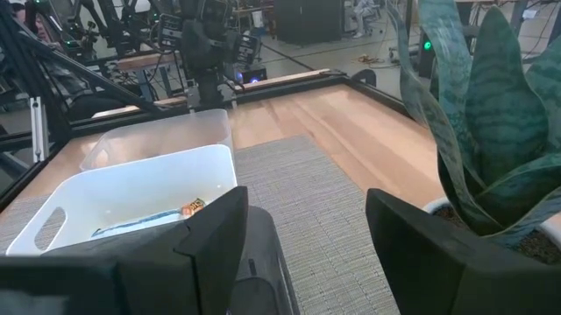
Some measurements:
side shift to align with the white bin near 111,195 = Left by 22.6 centimetres
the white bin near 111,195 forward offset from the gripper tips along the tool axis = 22.8 centimetres
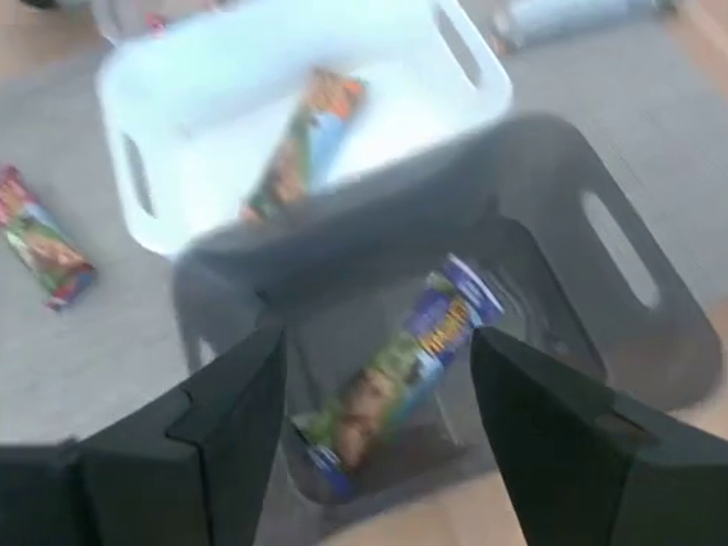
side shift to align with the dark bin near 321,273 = Left by 1.8 centimetres
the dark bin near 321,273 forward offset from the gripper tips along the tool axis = 17.2 centimetres
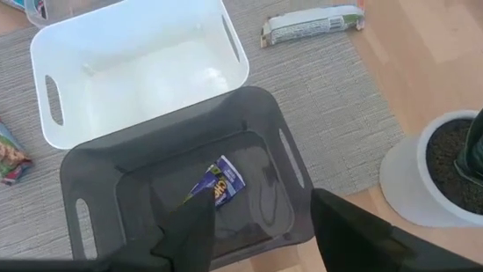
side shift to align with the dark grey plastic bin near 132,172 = Left by 11.7 centimetres
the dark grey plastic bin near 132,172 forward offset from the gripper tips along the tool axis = 18.6 centimetres
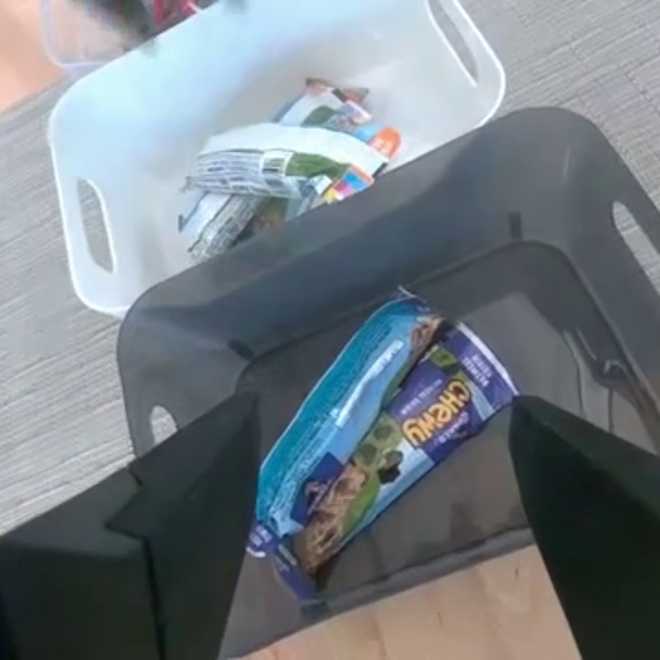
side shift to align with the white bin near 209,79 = Left by 7.7 centimetres
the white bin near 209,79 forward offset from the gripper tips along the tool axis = 26.5 centimetres
